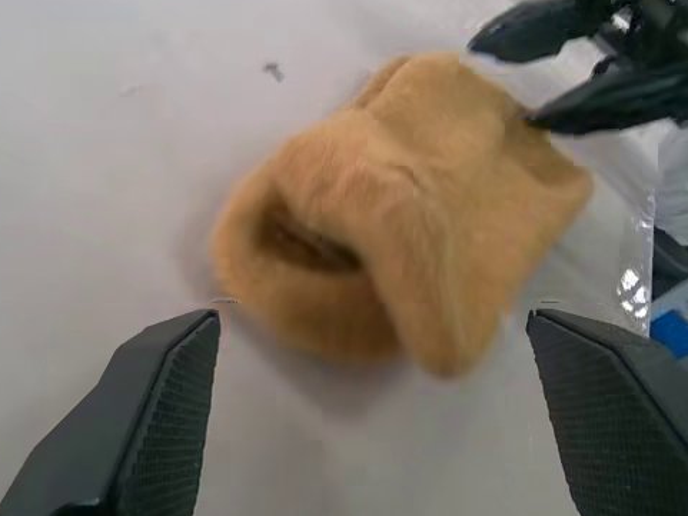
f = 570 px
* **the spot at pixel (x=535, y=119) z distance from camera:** 23 cm.
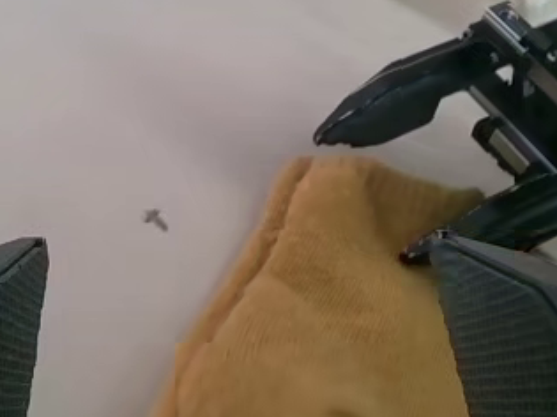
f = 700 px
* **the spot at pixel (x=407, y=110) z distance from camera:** 27 cm.
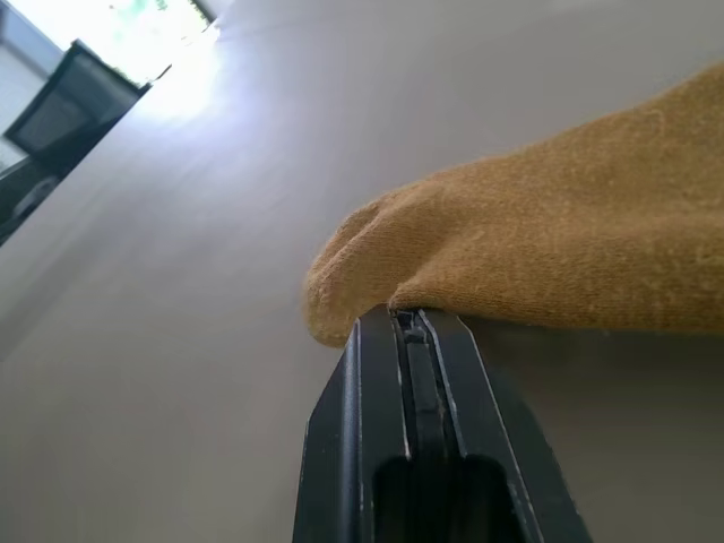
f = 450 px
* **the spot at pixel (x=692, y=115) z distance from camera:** 10 cm.
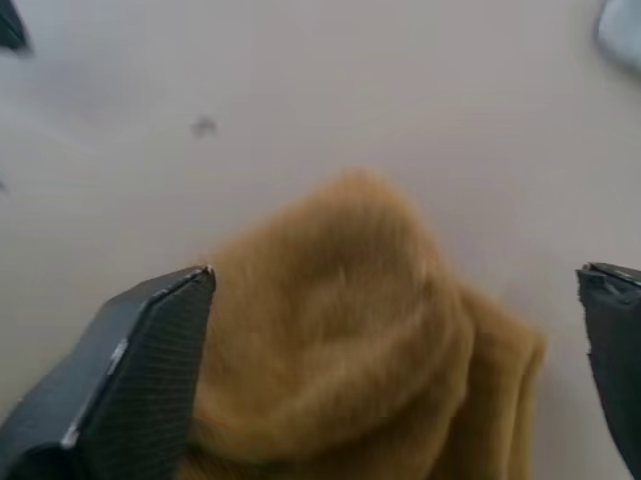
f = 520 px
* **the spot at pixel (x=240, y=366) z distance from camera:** 11 cm.
